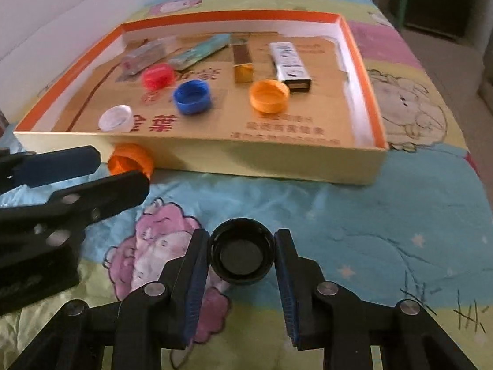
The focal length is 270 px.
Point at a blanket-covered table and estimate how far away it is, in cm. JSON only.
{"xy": [403, 231], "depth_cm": 13.6}
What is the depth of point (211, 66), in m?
0.254
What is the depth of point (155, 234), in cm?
14.9
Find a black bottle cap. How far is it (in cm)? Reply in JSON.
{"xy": [242, 251], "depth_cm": 11.6}
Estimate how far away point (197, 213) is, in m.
0.156
